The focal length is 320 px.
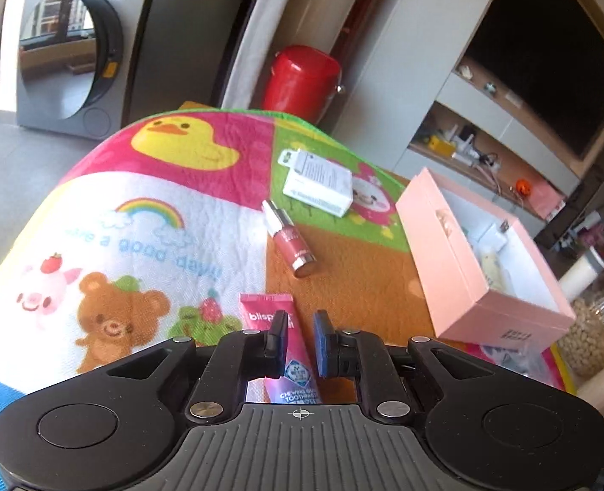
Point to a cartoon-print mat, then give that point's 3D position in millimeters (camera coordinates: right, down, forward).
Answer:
(138,232), at (-115, -9, 203)

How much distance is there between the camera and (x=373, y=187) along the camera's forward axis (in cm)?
40.7

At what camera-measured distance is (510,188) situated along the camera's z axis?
2136 millimetres

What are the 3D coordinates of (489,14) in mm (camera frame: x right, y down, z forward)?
(1039, -1266, 1166)

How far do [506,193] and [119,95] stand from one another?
2482 mm

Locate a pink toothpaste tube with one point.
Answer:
(300, 354)

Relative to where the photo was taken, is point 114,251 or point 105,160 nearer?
point 114,251

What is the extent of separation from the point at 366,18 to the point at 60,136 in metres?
1.610

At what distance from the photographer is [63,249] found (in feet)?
0.556

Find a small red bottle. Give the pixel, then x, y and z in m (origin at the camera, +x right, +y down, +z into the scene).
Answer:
(292,239), at (-0.007, -0.005, 0.242)

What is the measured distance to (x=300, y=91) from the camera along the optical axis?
1009 millimetres

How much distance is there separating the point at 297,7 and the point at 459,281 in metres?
1.295

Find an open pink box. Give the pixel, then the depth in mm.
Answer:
[464,283], 240 mm

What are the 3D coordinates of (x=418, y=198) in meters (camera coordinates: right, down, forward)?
(0.135, -0.054, 0.348)

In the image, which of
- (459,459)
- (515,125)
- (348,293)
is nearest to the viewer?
(459,459)

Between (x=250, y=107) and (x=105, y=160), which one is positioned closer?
(x=105, y=160)

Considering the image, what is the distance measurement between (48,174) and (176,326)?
1.150 meters

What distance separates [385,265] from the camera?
29.9cm

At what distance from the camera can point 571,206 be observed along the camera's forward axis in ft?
6.862

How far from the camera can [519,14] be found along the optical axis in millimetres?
1127

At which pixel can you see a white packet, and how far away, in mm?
[320,181], 311 mm

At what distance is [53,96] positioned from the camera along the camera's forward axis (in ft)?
2.743
